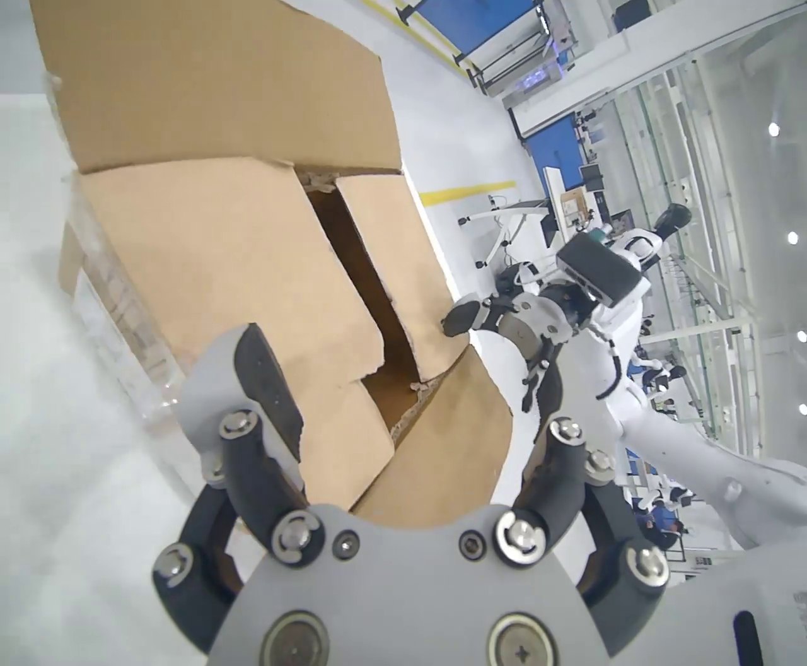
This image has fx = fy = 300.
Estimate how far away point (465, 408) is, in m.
0.339
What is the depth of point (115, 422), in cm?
23.4
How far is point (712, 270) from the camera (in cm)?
467.2
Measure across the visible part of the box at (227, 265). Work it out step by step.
Real size ≈ 30.7 cm
Edges: (82, 320), (411, 197)
Apparent size = √((411 − 82)² + (320 − 197)²) = 351 px
